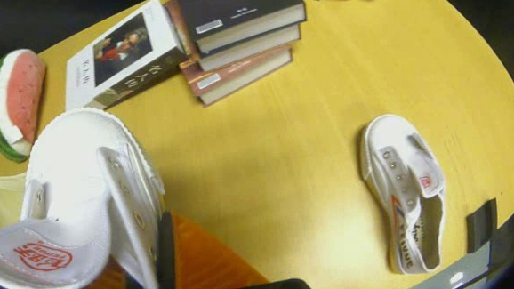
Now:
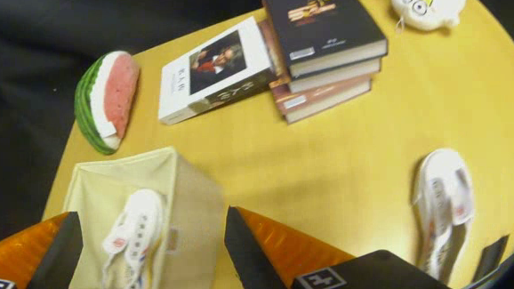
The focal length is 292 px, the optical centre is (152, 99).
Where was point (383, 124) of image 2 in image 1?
[312, 96]
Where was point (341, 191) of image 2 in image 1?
[277, 172]
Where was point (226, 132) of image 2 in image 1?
[139, 123]
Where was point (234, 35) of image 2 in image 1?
[138, 18]
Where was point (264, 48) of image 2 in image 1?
[171, 28]
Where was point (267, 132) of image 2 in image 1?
[183, 118]
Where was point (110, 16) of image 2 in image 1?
[12, 14]
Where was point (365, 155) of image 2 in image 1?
[297, 130]
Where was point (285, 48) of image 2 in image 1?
[191, 24]
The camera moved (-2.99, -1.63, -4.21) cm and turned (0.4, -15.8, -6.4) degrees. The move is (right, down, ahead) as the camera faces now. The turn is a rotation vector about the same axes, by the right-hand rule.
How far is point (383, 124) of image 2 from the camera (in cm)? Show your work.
Match in image 1: (312, 96)
Lens distortion: too large to triangulate
Estimated depth ≈ 34.5 cm
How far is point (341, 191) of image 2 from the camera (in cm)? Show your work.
Match in image 1: (277, 172)
Lens distortion: too large to triangulate
Estimated depth ≈ 33.6 cm
